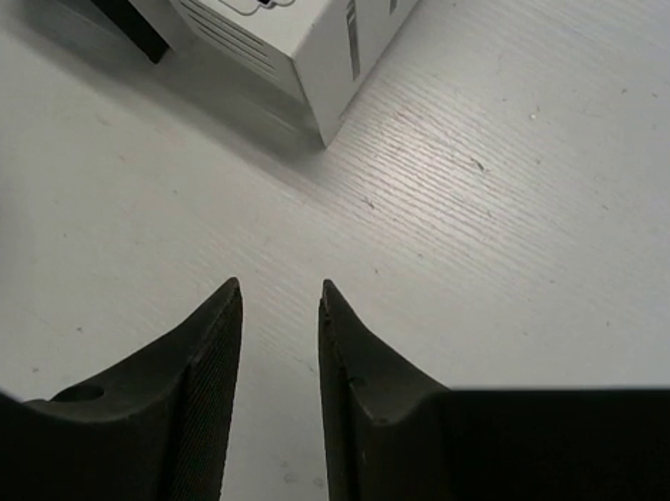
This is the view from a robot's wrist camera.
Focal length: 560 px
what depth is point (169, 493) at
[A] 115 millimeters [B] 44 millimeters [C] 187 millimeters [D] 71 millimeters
D
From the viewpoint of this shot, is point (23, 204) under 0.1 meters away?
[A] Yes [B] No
B
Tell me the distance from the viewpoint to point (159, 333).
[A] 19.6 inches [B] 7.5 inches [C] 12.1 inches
C
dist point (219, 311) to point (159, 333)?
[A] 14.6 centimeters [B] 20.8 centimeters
B
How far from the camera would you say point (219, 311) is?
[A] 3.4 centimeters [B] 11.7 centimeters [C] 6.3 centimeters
B
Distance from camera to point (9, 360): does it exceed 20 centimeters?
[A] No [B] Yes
B
